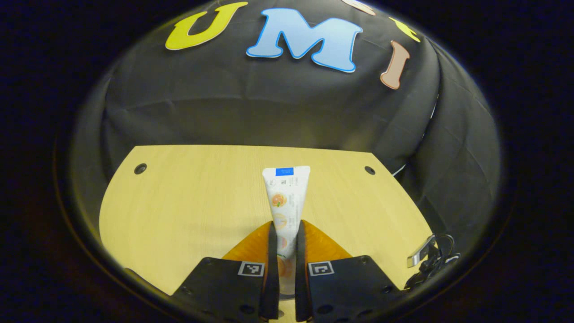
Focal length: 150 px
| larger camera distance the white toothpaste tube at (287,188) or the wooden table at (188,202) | the wooden table |
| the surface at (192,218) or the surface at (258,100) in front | the surface at (192,218) |
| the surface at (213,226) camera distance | 0.261 m |
